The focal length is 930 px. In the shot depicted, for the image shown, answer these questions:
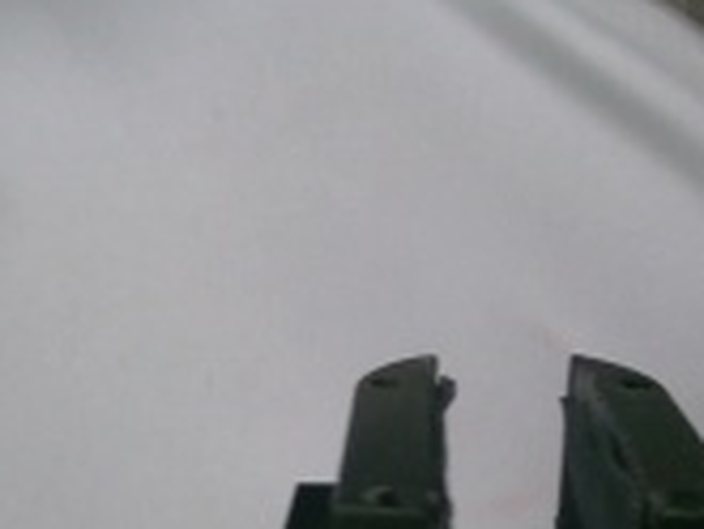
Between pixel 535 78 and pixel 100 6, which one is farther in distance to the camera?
pixel 100 6

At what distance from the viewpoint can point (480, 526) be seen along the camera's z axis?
6.43 inches

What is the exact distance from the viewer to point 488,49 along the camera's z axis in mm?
225

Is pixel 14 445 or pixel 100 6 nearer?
pixel 14 445

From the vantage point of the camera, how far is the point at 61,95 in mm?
265

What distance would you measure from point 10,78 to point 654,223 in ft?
0.611

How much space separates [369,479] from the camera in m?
0.075

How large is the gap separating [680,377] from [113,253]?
0.440ft

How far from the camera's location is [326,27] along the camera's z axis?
0.808 ft

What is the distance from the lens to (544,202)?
0.197 m

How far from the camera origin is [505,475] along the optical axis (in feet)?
0.549

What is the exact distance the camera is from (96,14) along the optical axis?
0.916ft

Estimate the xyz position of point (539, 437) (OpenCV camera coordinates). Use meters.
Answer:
(0.035, 0.032, 0.169)

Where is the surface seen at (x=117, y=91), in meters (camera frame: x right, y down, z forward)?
(-0.062, -0.045, 0.258)

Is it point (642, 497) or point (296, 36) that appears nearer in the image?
point (642, 497)

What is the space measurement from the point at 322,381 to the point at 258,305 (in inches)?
1.02

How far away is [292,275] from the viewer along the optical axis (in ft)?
0.679

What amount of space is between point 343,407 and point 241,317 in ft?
0.113

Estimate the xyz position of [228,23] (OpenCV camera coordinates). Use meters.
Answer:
(-0.033, -0.064, 0.259)

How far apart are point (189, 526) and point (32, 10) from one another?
17.7 centimetres

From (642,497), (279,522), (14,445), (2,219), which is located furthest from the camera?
(2,219)

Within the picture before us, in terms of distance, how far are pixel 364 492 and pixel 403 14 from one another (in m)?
0.186

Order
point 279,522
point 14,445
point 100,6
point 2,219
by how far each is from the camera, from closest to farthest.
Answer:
point 279,522 < point 14,445 < point 2,219 < point 100,6
